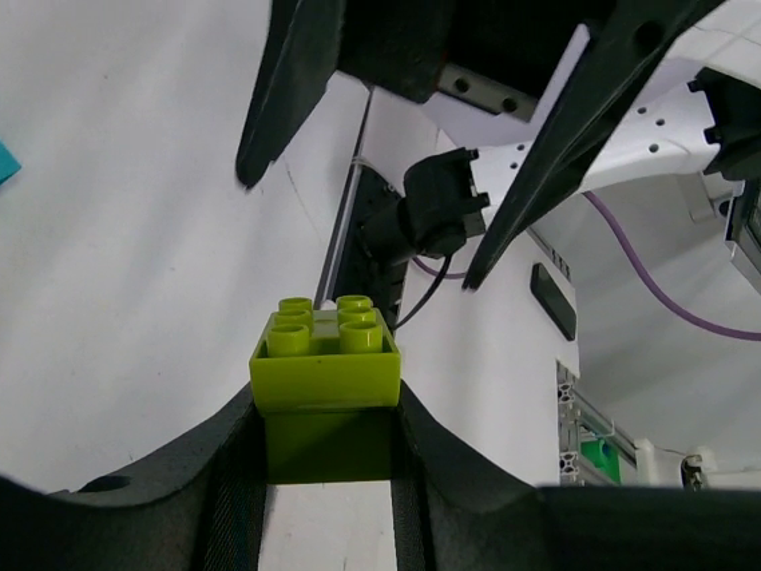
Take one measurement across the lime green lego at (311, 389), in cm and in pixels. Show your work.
Physical size ≈ 3.1 cm
Opposite edges: (252, 392), (398, 386)
Size in pixels = √((398 − 252)² + (392 − 386)²) = 146 px
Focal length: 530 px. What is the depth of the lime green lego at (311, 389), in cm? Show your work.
Depth = focal length × physical size ÷ size in pixels = 530 × 3.1 ÷ 146 = 11.3 cm
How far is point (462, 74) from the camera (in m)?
0.19
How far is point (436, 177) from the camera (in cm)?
48.6
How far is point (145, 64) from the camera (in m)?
0.45
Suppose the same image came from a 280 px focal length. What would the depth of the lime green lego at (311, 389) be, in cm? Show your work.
Depth = focal length × physical size ÷ size in pixels = 280 × 3.1 ÷ 146 = 5.9 cm
